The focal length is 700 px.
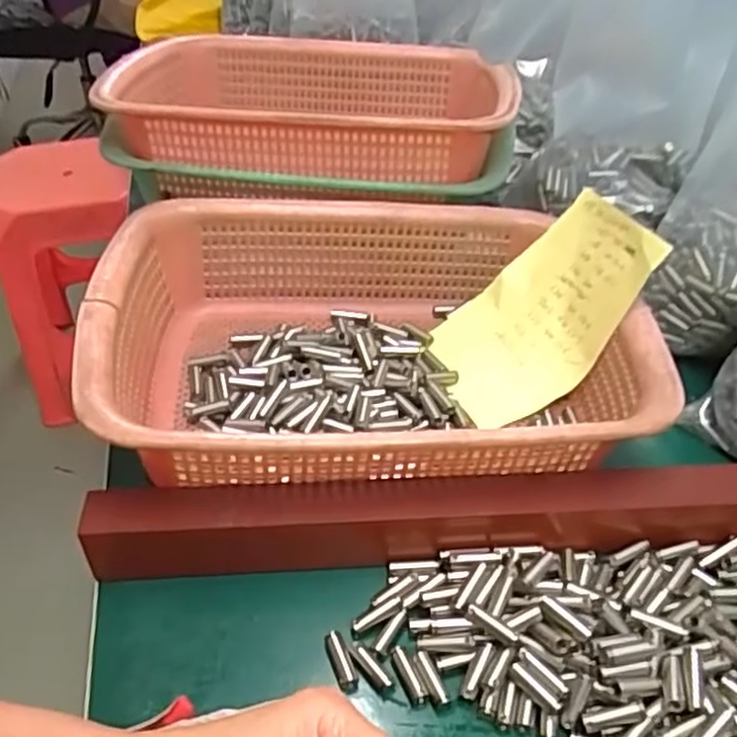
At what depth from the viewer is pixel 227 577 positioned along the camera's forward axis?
33.5cm

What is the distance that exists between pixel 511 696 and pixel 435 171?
0.34 m

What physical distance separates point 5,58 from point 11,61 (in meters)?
0.02

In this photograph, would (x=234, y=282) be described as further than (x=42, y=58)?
No

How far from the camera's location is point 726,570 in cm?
34.1

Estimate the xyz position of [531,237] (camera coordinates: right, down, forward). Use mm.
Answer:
(110, -88, 483)

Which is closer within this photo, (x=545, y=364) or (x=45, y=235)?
(x=545, y=364)

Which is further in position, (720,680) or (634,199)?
(634,199)

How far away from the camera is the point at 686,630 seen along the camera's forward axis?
0.30 meters

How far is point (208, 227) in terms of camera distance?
17.95 inches

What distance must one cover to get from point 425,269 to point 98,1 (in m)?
1.86

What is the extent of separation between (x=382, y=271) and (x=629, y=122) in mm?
201

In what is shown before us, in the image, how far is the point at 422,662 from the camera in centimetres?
29.8

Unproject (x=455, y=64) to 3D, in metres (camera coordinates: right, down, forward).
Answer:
(0.076, -0.263, 0.633)

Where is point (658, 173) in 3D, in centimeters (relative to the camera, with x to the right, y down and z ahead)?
(20.4, -13.6, 50.6)

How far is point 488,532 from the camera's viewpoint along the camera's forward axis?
34.3 cm

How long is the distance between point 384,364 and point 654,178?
0.799 feet

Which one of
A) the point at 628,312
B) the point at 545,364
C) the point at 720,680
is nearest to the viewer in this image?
the point at 720,680

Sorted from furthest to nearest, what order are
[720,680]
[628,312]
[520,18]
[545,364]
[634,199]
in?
[520,18] → [634,199] → [545,364] → [628,312] → [720,680]

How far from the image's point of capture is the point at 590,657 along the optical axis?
290mm

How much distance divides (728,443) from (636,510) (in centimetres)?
11.0

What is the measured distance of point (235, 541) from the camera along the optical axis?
0.32m

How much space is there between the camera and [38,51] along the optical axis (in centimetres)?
206.4
